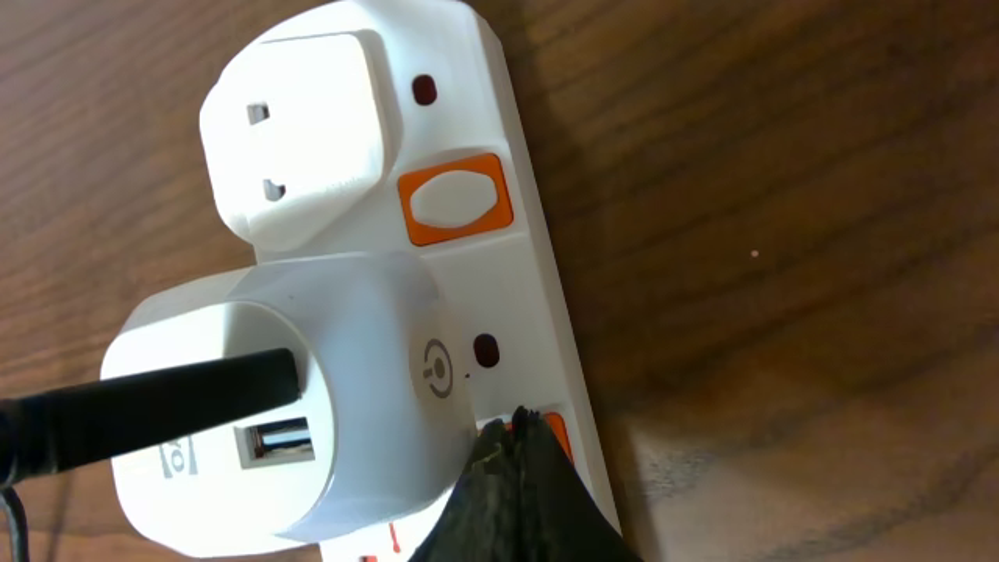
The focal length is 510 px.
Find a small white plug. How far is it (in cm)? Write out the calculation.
Pixel: (292, 124)
Opposite edges: (276, 42), (313, 236)
Size in pixels = √((313 - 276)² + (236 - 42)²) = 197 px
Actual size ≈ 4.4 cm
Depth = focal length × actual size / size in pixels = 510 × 4.4 / 197 = 11.4 cm
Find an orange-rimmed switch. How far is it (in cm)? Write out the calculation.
Pixel: (453, 194)
Opposite edges: (403, 211), (506, 188)
Size in pixels = √((506 - 403)² + (211 - 188)²) = 106 px
Actual size ≈ 2.2 cm
Depth = focal length × actual size / size in pixels = 510 × 2.2 / 106 = 10.6 cm
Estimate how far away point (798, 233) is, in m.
0.103
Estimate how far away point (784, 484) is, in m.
0.105
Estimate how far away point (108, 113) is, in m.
0.171
